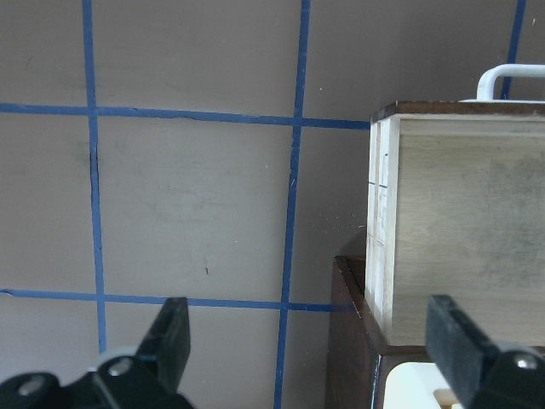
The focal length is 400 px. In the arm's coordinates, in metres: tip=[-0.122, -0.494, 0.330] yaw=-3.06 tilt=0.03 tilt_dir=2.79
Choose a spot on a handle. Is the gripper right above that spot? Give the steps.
Handle: at (507, 70)
Spot straight below the gripper: (286, 176)
Error right in the picture ~ 0.179 m
Error up in the picture ~ 0.105 m
Picture right, in the arm's axes = (cos(yaw), sin(yaw)) = (cos(-3.06), sin(-3.06)) = (-0.997, -0.082)
Picture up, in the arm's axes = (-sin(yaw), cos(yaw)) = (0.082, -0.997)
Move = error right * picture right + error up * picture up = 0.179 * (-0.997, -0.082) + 0.105 * (0.082, -0.997) = (-0.170, -0.119) m
Target = tip + move = (-0.122, -0.494) + (-0.170, -0.119) = (-0.292, -0.613) m
Length of the move = sqrt((-0.170)**2 + (-0.119)**2) = 0.208 m
Lined up (within 0.02 m)? 0.208 >= 0.02, so no
